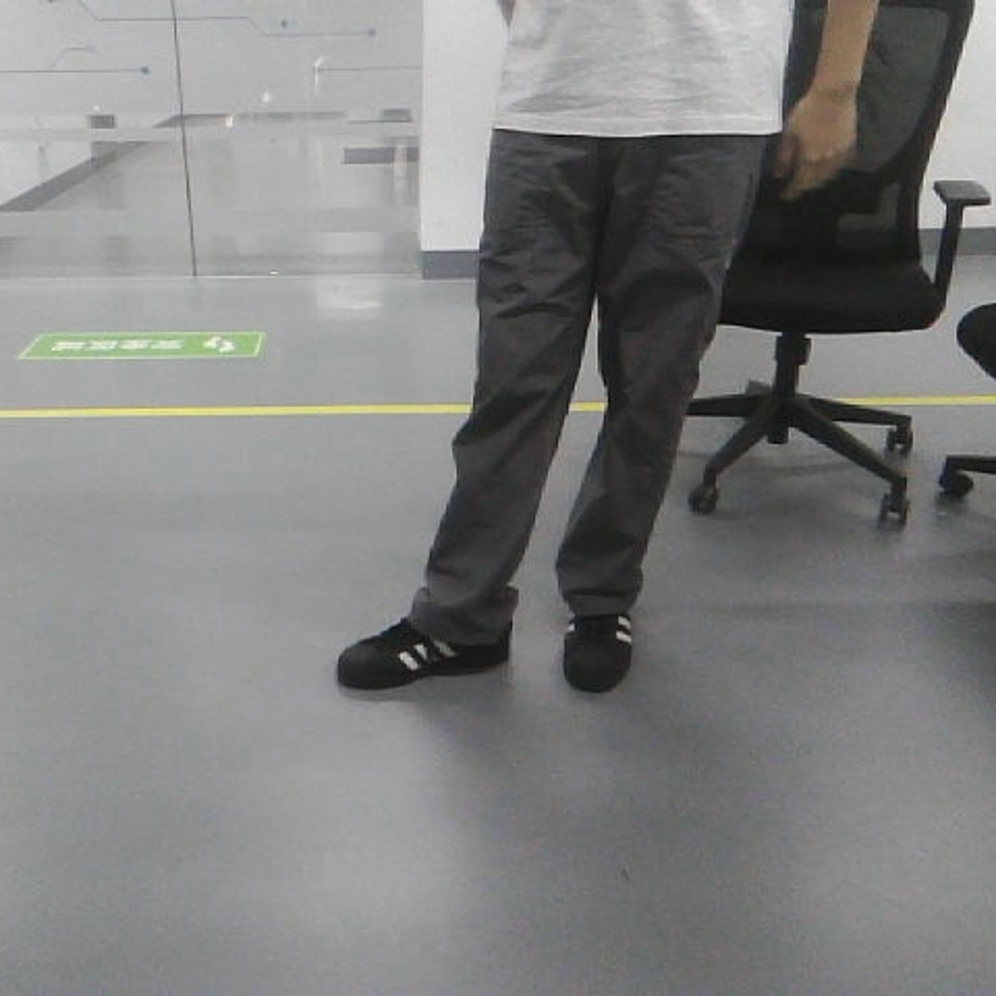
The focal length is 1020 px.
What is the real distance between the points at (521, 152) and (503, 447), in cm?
42.3
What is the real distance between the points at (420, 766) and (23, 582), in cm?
91.1
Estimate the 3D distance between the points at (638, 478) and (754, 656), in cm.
37.4
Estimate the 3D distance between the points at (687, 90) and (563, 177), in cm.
18.4
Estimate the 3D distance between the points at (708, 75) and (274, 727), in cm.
107.4
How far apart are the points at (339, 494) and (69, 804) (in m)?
1.024
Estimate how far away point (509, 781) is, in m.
1.430
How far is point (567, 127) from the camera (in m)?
1.347
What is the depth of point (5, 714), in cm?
158.6
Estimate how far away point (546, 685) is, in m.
1.610
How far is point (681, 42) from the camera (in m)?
1.270
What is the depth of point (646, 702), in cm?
155.6
